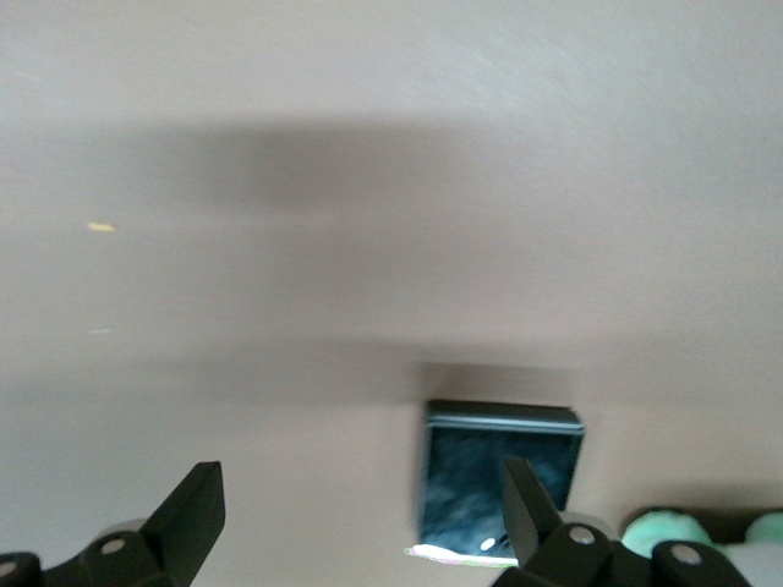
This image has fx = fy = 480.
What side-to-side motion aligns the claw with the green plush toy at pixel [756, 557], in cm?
17 cm to the right.

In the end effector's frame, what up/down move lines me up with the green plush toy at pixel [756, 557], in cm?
6 cm down.

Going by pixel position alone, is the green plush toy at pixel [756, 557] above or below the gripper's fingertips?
Below.

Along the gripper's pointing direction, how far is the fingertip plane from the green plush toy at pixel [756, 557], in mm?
39 mm.

